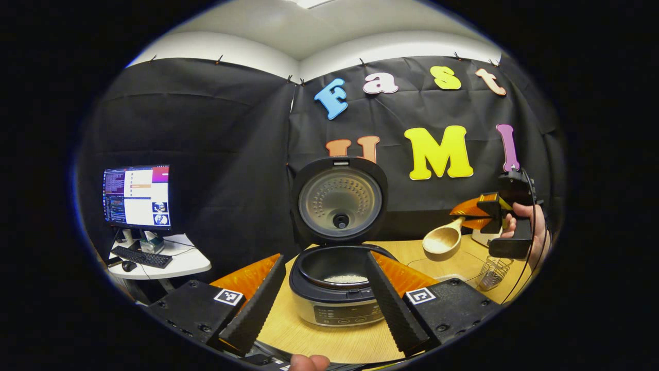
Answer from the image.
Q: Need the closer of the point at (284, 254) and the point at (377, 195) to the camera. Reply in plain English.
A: Of the point at (284, 254) and the point at (377, 195), the one in front from the camera's view is the point at (377, 195).
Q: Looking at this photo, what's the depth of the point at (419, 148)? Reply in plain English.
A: The point at (419, 148) has a depth from the camera of 67.9 centimeters.
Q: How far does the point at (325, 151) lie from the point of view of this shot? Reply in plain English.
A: The point at (325, 151) sits 93.9 centimeters from the camera.
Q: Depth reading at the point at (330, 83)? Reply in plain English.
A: In this image, the depth of the point at (330, 83) is roughly 92.2 centimeters.
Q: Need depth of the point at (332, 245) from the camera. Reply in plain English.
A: Measured from the camera, the point at (332, 245) is 38.3 centimeters away.
